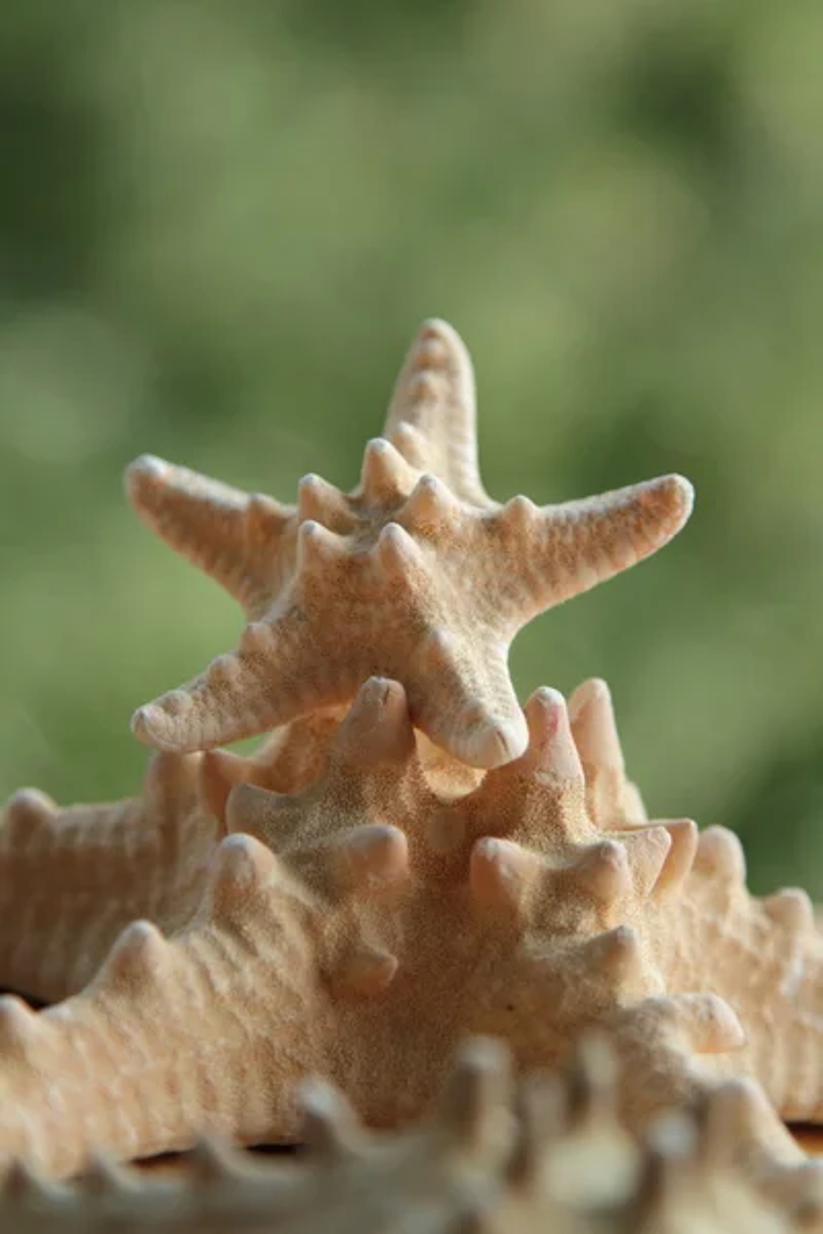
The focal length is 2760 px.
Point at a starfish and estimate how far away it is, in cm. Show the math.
Pixel: (391, 572)
Edges: (136, 712), (688, 486)
Apparent size = √((688 − 136)² + (712 − 486)²) = 596 px
Real size ≈ 5.2 cm
Distance = focal length × real size / apparent size = 2760 × 5.2 / 596 = 24.1 cm
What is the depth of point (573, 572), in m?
0.241
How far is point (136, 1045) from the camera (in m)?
0.218
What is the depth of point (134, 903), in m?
0.249
